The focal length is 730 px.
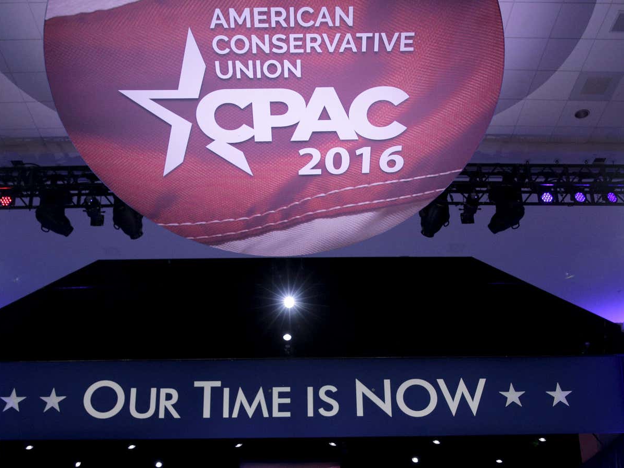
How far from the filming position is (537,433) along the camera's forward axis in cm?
701

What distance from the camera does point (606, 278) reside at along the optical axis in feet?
26.8

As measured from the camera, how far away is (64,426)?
7.03 meters

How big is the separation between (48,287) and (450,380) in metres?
4.57

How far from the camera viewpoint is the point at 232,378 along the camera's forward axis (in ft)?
23.7

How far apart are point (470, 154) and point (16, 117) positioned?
5167 millimetres

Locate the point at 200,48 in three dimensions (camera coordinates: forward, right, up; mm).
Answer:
(1740, -265, 444)

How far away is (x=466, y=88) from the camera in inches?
68.9

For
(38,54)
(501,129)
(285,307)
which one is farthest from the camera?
(285,307)

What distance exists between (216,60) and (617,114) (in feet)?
17.1

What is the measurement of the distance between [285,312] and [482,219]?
2.42m

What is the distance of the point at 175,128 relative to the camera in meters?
1.74

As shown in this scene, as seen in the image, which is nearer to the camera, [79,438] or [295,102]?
[295,102]

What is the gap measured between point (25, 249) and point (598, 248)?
236 inches

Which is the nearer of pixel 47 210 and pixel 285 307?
pixel 47 210

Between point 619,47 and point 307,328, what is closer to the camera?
point 619,47

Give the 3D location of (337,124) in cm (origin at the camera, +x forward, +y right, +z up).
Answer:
(177, 6, 27)

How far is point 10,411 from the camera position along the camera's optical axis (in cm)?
706

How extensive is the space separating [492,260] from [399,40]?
6547 mm

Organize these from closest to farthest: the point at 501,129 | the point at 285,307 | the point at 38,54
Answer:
the point at 38,54
the point at 501,129
the point at 285,307

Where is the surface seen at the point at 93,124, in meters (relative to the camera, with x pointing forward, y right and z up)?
(1.75, -0.52, 0.26)

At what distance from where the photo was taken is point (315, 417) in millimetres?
7098

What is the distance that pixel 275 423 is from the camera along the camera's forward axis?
7083 millimetres
